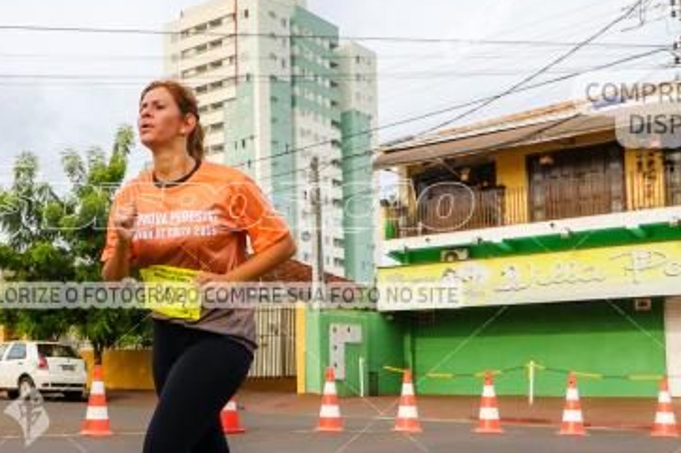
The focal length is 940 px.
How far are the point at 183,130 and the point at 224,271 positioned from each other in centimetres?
56

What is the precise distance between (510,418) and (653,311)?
7.36m

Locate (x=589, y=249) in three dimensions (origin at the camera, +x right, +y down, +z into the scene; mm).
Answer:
(5786, 581, 23192)

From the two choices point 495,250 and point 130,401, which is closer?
point 130,401

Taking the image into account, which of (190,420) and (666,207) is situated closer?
(190,420)

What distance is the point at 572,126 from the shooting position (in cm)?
2474

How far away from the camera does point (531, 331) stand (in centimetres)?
2438

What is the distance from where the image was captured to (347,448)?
9788 mm

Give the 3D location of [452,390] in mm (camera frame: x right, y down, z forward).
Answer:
(2941, 4428, 25634)

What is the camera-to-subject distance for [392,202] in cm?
2775

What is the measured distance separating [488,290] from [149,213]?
2149cm

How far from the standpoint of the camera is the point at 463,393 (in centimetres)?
2541

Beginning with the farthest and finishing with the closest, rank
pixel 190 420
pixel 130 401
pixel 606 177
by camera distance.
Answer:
pixel 606 177 > pixel 130 401 > pixel 190 420

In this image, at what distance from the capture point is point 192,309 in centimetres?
311

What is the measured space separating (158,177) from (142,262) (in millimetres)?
330

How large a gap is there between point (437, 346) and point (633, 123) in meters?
7.50

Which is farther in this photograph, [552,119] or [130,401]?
[552,119]

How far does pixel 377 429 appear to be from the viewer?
12.8m

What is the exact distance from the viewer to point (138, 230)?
10.8ft

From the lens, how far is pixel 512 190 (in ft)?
86.4

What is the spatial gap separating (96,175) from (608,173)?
1317 cm

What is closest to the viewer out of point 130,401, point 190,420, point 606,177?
point 190,420

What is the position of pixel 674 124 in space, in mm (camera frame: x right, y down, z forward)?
(7771, -2342, 23701)
